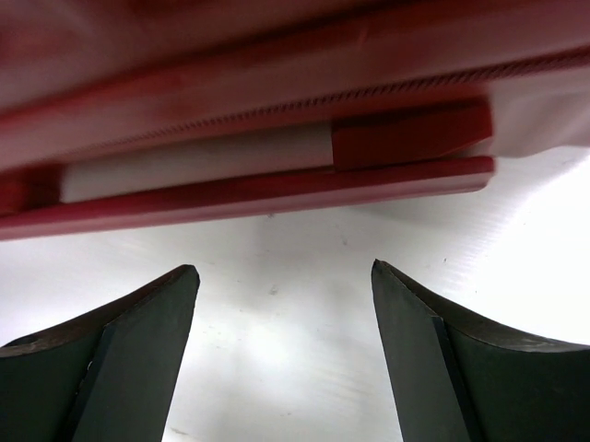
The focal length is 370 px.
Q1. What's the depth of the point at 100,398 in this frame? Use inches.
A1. 3.0 inches

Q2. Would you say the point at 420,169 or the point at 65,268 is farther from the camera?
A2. The point at 65,268

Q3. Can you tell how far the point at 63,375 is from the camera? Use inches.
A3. 2.6 inches

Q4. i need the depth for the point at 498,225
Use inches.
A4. 7.0 inches

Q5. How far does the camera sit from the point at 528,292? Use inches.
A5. 6.8 inches

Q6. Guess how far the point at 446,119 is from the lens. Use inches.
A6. 4.1 inches

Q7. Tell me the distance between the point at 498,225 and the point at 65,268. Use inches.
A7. 10.8 inches

